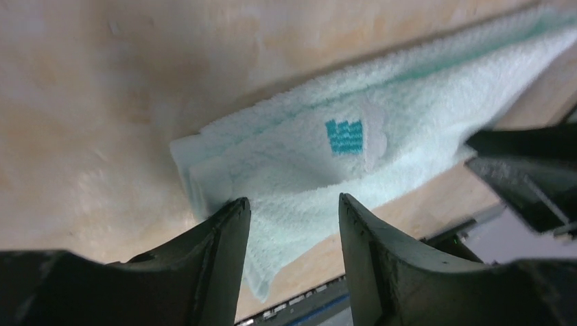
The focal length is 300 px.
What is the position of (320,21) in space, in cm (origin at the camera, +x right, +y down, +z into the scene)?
(1.2, -5.3, 11.1)

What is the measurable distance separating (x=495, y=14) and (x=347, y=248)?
15.3 cm

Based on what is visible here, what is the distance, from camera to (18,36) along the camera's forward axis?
0.07 metres

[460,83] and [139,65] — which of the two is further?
[460,83]

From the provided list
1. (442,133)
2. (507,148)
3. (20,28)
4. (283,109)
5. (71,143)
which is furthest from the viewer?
(507,148)

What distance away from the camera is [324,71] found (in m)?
0.13

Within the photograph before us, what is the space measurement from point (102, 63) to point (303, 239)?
0.15 metres

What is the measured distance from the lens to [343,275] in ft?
1.14

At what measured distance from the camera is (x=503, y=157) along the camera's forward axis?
21.4 centimetres

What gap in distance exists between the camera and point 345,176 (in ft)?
0.53

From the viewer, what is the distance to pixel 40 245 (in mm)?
111

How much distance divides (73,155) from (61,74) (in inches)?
1.08

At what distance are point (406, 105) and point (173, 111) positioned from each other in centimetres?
11.2

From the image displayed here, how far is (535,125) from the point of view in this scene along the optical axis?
0.36 metres

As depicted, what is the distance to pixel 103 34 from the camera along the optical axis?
0.08m

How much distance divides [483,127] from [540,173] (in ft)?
0.17

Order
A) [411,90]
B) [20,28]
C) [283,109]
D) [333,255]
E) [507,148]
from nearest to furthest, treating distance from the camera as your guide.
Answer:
[20,28], [283,109], [411,90], [507,148], [333,255]

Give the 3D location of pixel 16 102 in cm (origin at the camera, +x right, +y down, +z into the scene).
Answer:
(-7.3, -1.6, 7.9)

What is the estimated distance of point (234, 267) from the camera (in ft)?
0.38

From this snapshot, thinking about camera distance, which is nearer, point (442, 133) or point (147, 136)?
point (147, 136)

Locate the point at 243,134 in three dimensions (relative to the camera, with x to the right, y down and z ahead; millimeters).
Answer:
(-18, -12, 122)

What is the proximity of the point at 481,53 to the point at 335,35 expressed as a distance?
10.6cm

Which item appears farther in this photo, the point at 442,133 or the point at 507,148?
the point at 507,148
